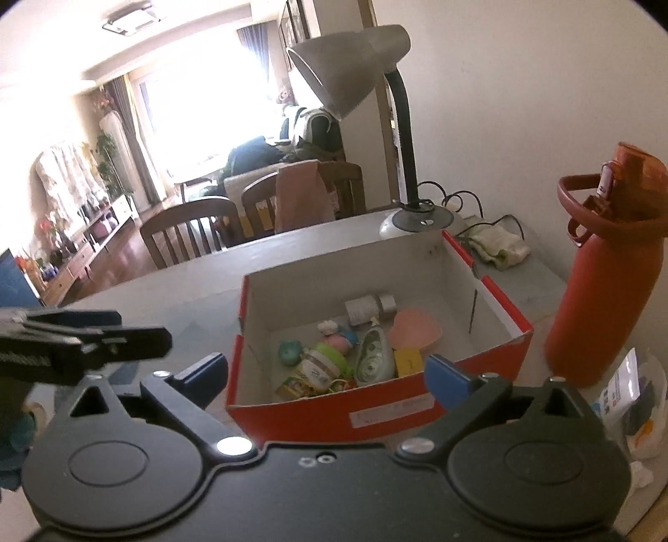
Prompt: I need to know which of pixel [256, 64] and the folded cloth at [501, 246] is farther from the camera.
Response: pixel [256, 64]

Prompt: I need to know which of the grey desk lamp at [351, 71] and the red cardboard box at [334, 413] is farther from the camera.
Response: grey desk lamp

Prompt: I need to know which of the grey roll at [363, 309] and the grey-green correction tape dispenser at [374, 355] is farther from the camera.
Response: grey roll

Prompt: I need to know which of pixel [125, 285] and the green-lidded jar at [322, 363] is farther from the camera.
Response: pixel [125, 285]

Prompt: I need to know which of pixel [149, 168] and pixel [484, 307] is farther from the camera.
Response: pixel [149, 168]

